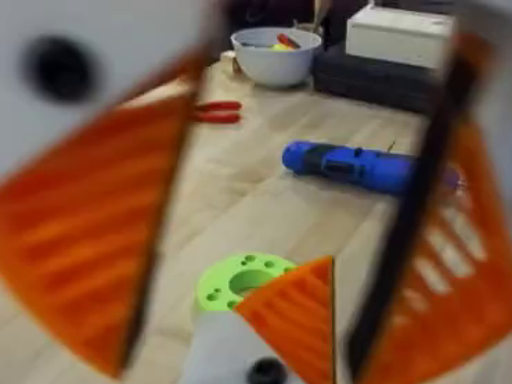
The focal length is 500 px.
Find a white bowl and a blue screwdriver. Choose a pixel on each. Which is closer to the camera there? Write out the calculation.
White bowl: pixel (274, 56), depth ≈ 80.0 cm
Blue screwdriver: pixel (353, 164), depth ≈ 56.8 cm
Comparison: 56.8 < 80.0
Answer: blue screwdriver
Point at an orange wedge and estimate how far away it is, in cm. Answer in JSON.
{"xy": [298, 319], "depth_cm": 18.4}
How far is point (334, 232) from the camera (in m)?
0.513
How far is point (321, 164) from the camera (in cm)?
58.3
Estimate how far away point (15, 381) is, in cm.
34.6
